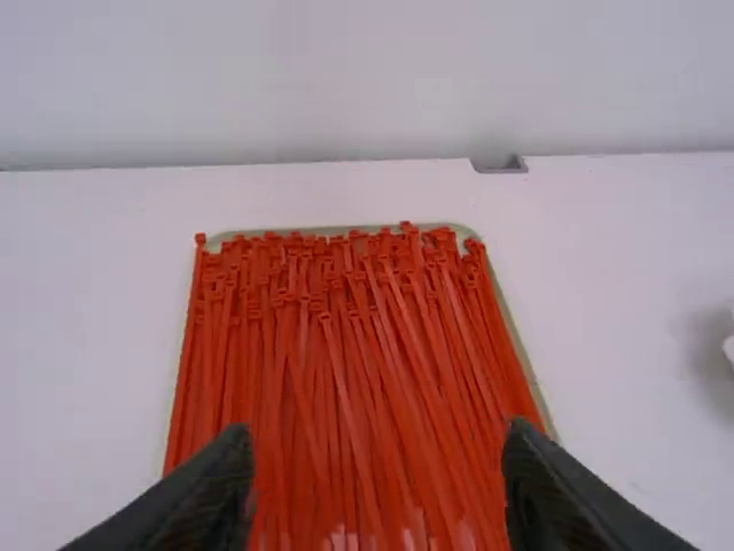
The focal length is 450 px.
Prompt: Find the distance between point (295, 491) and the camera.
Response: Approximately 27.6cm

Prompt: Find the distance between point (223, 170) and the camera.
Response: Approximately 48.7cm

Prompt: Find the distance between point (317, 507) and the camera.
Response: Approximately 27.1cm

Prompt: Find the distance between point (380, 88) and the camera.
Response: Approximately 47.9cm

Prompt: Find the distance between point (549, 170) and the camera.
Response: Approximately 53.1cm

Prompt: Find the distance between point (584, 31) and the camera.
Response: Approximately 46.4cm

